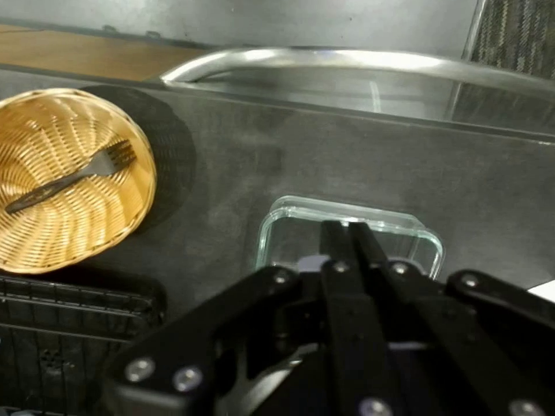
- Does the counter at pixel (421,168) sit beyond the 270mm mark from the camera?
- Yes.
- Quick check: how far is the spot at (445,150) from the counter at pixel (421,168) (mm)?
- 28mm.
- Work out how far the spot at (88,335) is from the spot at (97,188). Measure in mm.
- 173mm.
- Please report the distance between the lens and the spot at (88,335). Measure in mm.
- 484mm.
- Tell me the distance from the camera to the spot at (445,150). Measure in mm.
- 422mm.
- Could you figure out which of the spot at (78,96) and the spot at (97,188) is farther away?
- The spot at (97,188).
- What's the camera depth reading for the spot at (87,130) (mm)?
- 421mm.
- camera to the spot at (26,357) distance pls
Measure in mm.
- 510mm.
